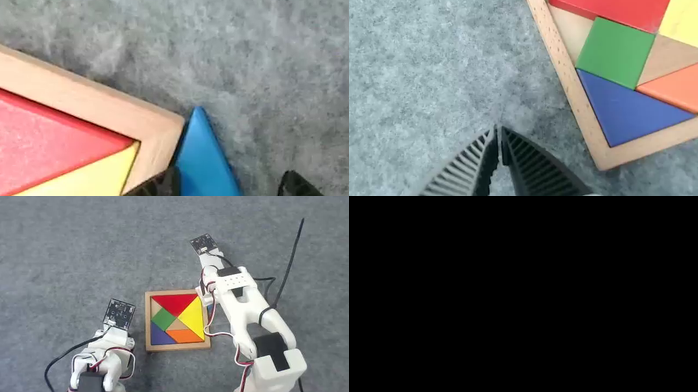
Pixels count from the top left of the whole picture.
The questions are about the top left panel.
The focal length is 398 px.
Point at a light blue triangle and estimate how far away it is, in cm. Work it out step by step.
Position in the image: (204, 175)
Endpoints: (179, 171), (236, 179)
Size in pixels = √((236 − 179)² + (179 − 171)²) = 58 px
Real size ≈ 1.7 cm
Distance = focal length × real size / size in pixels = 398 × 1.7 / 58 = 11.7 cm
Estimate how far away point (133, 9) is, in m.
0.12
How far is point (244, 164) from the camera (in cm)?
12.7
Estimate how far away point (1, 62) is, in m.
0.11
